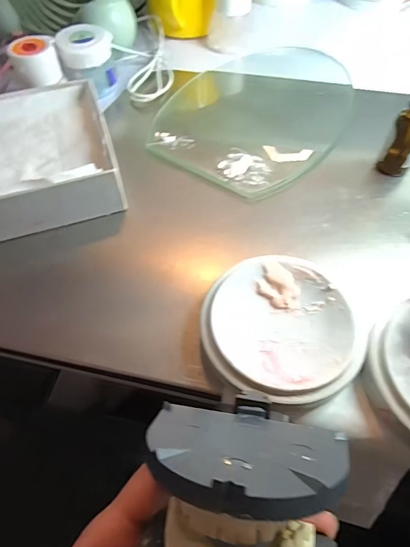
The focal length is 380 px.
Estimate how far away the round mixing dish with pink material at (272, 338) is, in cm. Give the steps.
Endpoints: (199, 331), (364, 331)
Real size: about 9.8 cm
Apparent size = 364 - 199 = 165 px
Depth = focal length * real size / apparent size = 380 * 9.8 / 165 = 22.6 cm
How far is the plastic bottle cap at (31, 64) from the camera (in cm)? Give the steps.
Endpoints: (9, 61), (59, 61)
Real size: about 4.3 cm
Apparent size = 59 - 9 = 50 px
Depth = focal length * real size / apparent size = 380 * 4.3 / 50 = 32.7 cm
